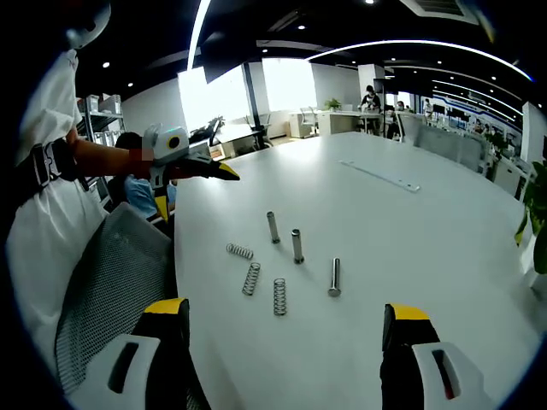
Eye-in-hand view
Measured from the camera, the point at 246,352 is 16.4 cm away.
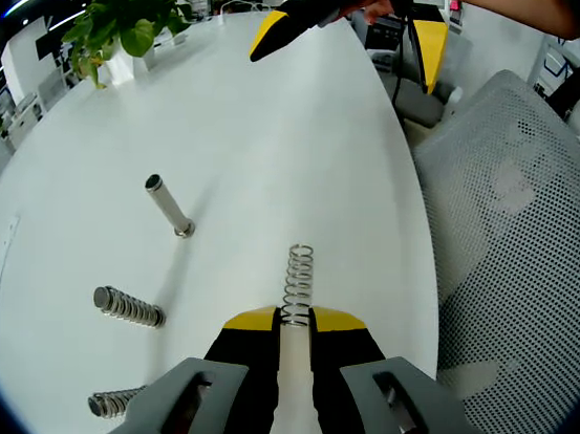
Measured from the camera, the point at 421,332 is 12.2 cm away.
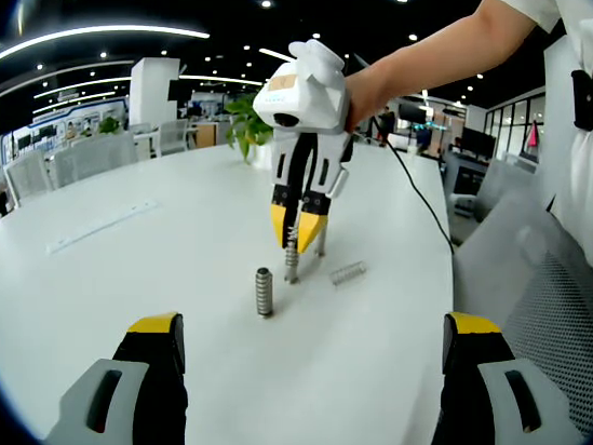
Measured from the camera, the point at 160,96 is 438.5 cm away.
